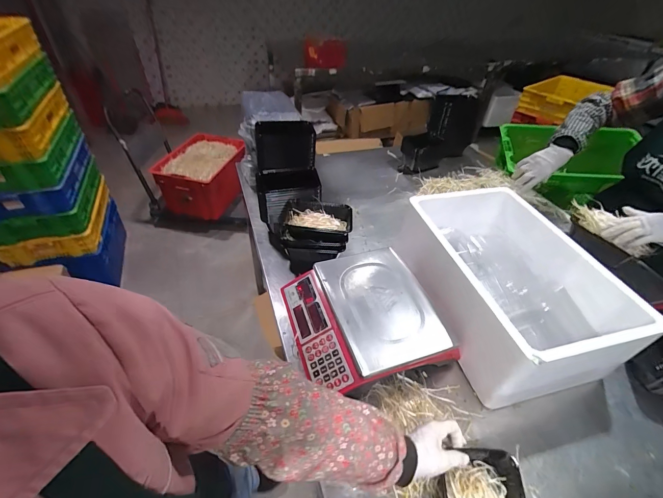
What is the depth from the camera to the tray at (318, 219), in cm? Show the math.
Opposite edges: (286, 213), (352, 219)
Real size across the line of sight ≈ 18.0 cm
Size in pixels = √((352 - 286)² + (219 - 213)²) = 66 px
Focal length ≈ 320 px
Depth = focal length × real size / size in pixels = 320 × 18.0 / 66 = 87.3 cm
